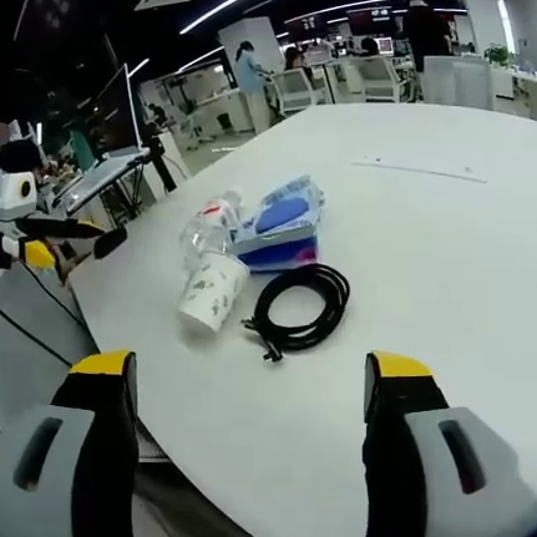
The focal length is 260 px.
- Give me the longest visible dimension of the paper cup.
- 9.0 cm
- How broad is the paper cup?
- 5.2 cm
